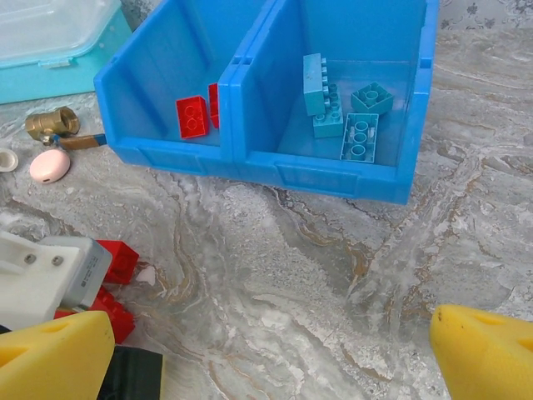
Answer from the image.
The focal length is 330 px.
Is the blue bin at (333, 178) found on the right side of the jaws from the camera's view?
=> yes
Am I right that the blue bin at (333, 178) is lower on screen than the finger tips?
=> no
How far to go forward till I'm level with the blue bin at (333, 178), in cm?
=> approx. 18.8 centimetres
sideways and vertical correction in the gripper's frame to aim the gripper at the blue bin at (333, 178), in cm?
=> 5.6 centimetres right and 2.9 centimetres down
